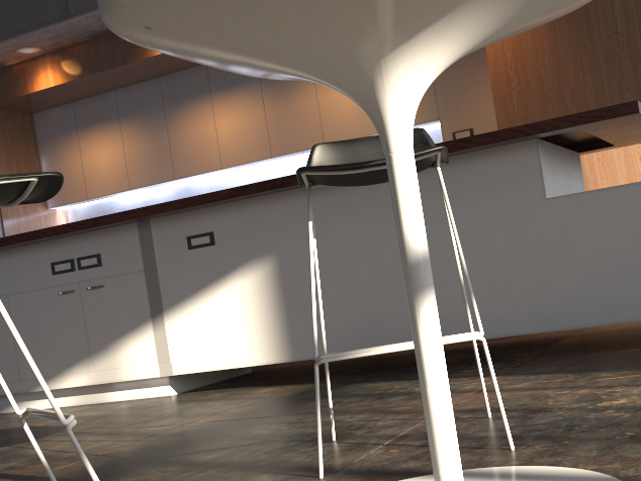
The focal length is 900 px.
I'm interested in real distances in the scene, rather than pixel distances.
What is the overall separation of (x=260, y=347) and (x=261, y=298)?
24 cm

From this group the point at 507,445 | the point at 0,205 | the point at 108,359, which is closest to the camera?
the point at 0,205

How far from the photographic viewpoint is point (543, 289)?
3688mm

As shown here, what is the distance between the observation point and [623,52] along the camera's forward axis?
5.53 meters

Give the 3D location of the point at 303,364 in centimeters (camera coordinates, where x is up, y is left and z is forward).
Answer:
(-74, 10, 532)

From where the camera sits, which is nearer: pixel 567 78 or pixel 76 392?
pixel 76 392

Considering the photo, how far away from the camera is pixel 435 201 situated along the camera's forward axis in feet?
12.8

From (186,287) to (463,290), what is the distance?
92.7 inches

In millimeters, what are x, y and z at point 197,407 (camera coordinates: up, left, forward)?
(-727, 531, 3891)

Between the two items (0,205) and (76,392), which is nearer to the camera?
(0,205)

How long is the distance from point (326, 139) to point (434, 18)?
570 centimetres

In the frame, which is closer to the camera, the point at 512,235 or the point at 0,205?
the point at 0,205

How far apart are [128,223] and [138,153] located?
341 centimetres

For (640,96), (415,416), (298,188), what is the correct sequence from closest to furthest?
(415,416) < (298,188) < (640,96)

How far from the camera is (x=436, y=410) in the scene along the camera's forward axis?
1.55 m

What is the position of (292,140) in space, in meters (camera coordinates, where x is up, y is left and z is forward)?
(0.80, 0.22, 7.24)

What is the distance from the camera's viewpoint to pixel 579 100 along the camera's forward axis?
5.65m

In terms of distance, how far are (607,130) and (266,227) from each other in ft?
5.30

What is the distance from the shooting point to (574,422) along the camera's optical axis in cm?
221

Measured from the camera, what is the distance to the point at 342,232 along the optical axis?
4.11m

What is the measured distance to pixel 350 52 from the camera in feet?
4.86

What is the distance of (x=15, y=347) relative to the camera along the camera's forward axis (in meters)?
5.04

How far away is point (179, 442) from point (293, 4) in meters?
1.94
